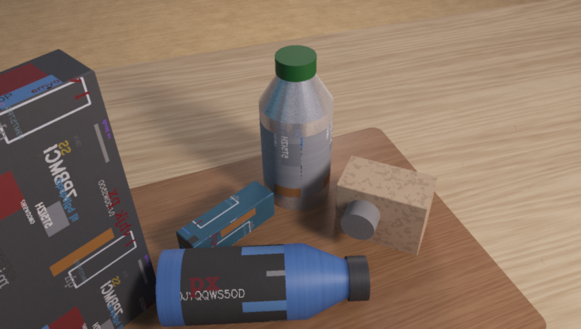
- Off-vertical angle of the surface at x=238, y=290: 44 deg
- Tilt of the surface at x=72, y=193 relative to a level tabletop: 90 deg
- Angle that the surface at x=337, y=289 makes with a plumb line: 26 deg
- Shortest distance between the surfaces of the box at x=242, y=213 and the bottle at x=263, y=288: 8 millimeters
